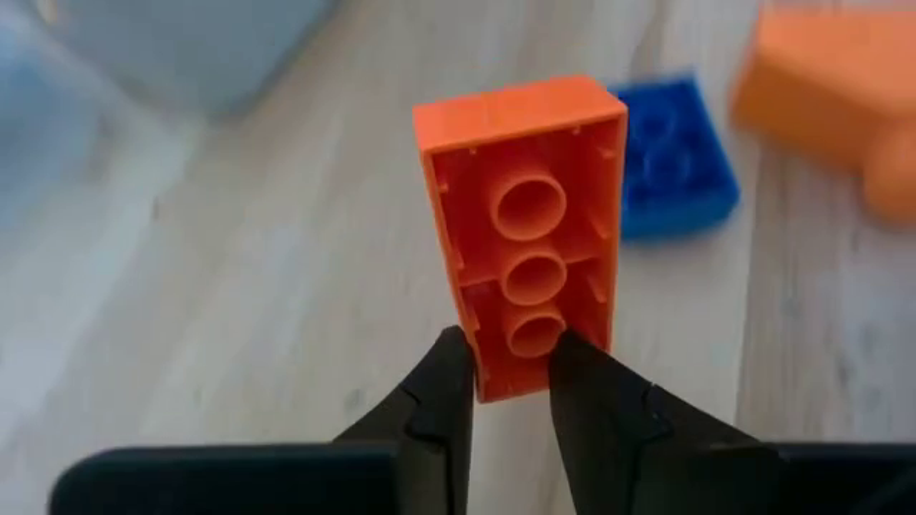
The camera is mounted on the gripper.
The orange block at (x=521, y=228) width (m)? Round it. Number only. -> 0.03
